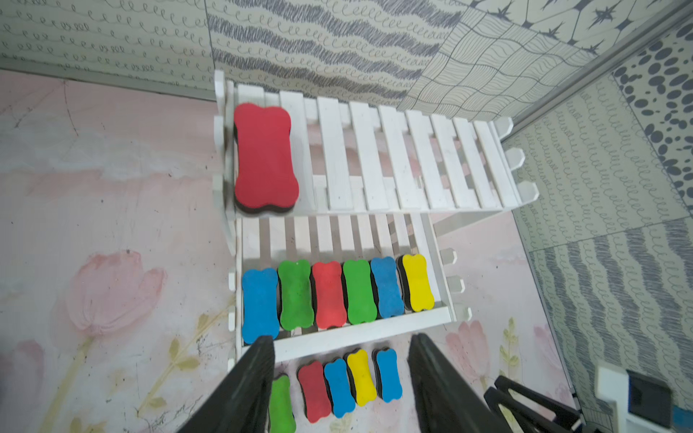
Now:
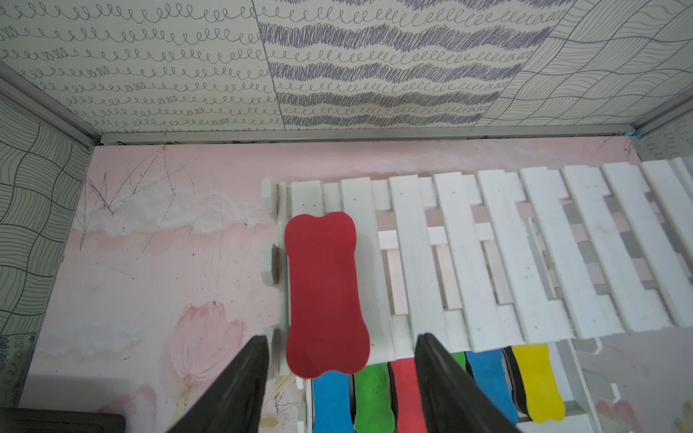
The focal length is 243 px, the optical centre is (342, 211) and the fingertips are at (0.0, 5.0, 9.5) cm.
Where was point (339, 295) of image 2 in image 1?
[277, 159]
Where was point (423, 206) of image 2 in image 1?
[341, 121]
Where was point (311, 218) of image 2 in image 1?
[255, 107]
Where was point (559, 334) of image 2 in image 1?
[420, 205]
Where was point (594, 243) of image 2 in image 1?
[444, 160]
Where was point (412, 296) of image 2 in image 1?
[330, 176]
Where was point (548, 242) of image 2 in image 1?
[419, 156]
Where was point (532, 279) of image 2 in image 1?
[407, 174]
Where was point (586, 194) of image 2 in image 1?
[443, 133]
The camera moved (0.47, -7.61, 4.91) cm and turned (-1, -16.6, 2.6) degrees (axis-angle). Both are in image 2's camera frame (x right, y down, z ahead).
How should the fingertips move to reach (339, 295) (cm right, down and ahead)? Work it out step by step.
In image 1: (277, 159)
Lens distortion: small
Corrected for the turn = (277, 159) rotated by (1, 16.6, -2.6) degrees = (346, 158)
Shift in y = 158 - 295 = -137 px
Pixels from centre = 158 - 211 = -53 px
Depth = (focal length * move down - pixels from centre * move ahead) / shift = (243 * (-7.61) - (-53) * 4.91) / (-137) = (-1849.23 - (-260.23)) / (-137) = -1589 / (-137) = 11.6 cm
Right of the camera ~ -0.1 cm
Down from the camera ~ 3.8 cm
Offset = (right, down, depth) - fingertips = (-0.1, 3.8, 11.6) - (0.0, 5.0, 9.5) = (-0.1, -1.2, 2.1) cm
Between the fingers? no
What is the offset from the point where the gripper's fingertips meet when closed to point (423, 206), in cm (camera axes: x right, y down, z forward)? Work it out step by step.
In image 1: (341, 121)
Lens distortion: small, but non-square pixels can throw off triangulation
Estimated depth ~ 15.8 cm
Right of the camera = (x - centre x) * depth / focal length = (423 - 342) * 15.8 / 243 = 5.3 cm
Down from the camera = (y - centre y) * depth / focal length = (206 - 211) * 15.8 / 243 = -0.3 cm
Offset = (right, down, depth) - fingertips = (5.3, -0.3, 15.8) - (0.0, 5.0, 9.5) = (5.3, -5.3, 6.3) cm
Between the fingers? no
